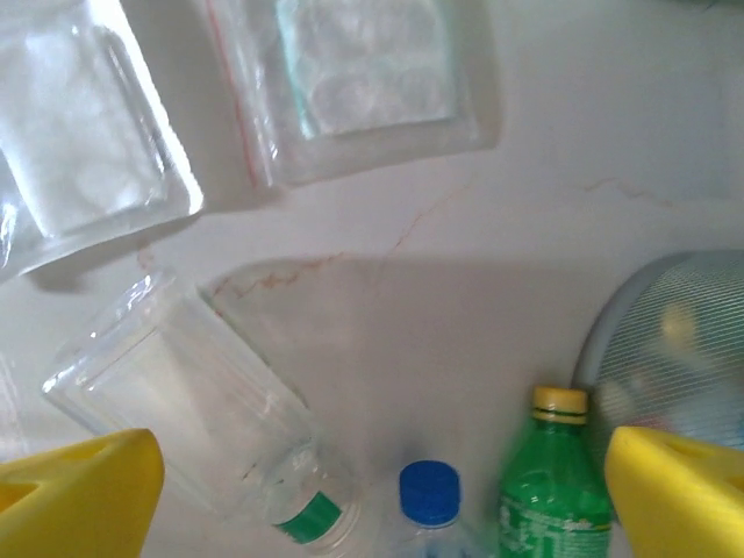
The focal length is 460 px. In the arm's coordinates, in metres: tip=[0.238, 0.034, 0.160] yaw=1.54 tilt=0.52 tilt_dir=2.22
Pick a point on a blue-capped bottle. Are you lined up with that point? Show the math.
Blue-capped bottle: pixel (431, 494)
Spot straight below the gripper: (259, 316)
Error right in the picture ~ 0.072 m
Error up in the picture ~ -0.090 m
Picture right, in the arm's axes = (cos(yaw), sin(yaw)) = (cos(1.54), sin(1.54)) = (0.031, 1.000)
Picture up, in the arm's axes = (-sin(yaw), cos(yaw)) = (-1.000, 0.031)
Move = error right * picture right + error up * picture up = 0.072 * (0.031, 1.000) + (-0.090) * (-1.000, 0.031) = (0.092, 0.069) m
Goal = tip + move = (0.238, 0.034) + (0.092, 0.069) = (0.330, 0.103) m
Distance to move = sqrt(0.092**2 + 0.069**2) = 0.115 m
Lined up (within 0.02 m)? 0.115 >= 0.02, so no
